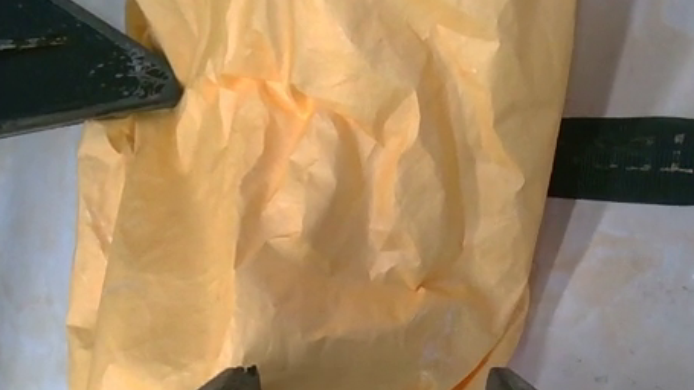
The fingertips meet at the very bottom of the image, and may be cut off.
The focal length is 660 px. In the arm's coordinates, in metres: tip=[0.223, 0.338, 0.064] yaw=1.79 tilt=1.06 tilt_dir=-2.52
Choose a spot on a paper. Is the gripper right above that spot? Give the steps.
Paper: pixel (311, 209)
Where the gripper would land: (399, 378)
Gap right in the image: about -0.014 m
Gap up in the image: about 0.040 m
Image right, in the arm's axes = (cos(yaw), sin(yaw)) = (cos(1.79), sin(1.79)) = (-0.217, 0.976)
Image up, in the arm's axes = (-sin(yaw), cos(yaw)) = (-0.976, -0.217)
Move = gap right * image right + gap up * image up = -0.014 * (-0.217, 0.976) + 0.040 * (-0.976, -0.217) = (-0.036, -0.022) m
Target = tip + move = (0.223, 0.338) + (-0.036, -0.022) = (0.187, 0.316) m
Length of the move = sqrt((-0.036)^2 + (-0.022)^2) = 0.042 m
Lined up (within 0.02 m)? 0.042 >= 0.02, so no
